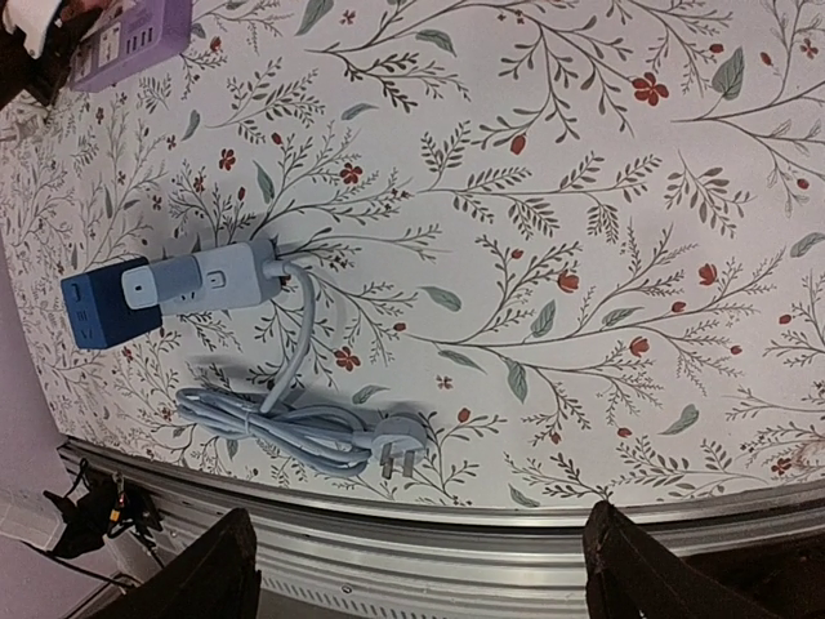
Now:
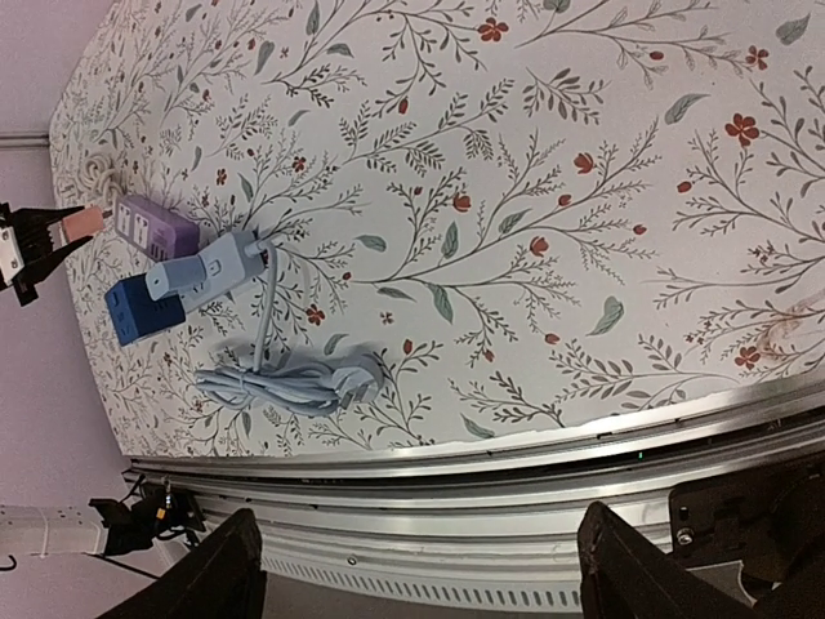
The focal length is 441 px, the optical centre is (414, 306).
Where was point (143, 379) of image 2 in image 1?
[92, 366]
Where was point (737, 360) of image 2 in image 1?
[773, 467]
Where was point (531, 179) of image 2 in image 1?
[651, 277]
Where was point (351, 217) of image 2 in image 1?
[418, 261]
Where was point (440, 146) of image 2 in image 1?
[556, 209]
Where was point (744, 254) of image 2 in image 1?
[809, 386]
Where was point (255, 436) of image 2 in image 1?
[242, 460]
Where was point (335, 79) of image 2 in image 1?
[424, 77]
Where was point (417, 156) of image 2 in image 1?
[524, 213]
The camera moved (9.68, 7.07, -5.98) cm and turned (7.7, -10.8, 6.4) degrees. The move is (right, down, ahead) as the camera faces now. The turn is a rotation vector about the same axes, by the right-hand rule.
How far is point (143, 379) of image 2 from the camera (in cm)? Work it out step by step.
Match in image 1: (92, 366)
Lens distortion: too large to triangulate
Depth ≈ 54.8 cm
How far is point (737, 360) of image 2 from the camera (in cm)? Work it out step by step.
Match in image 1: (773, 467)
Lens distortion: too large to triangulate
Depth ≈ 20.7 cm
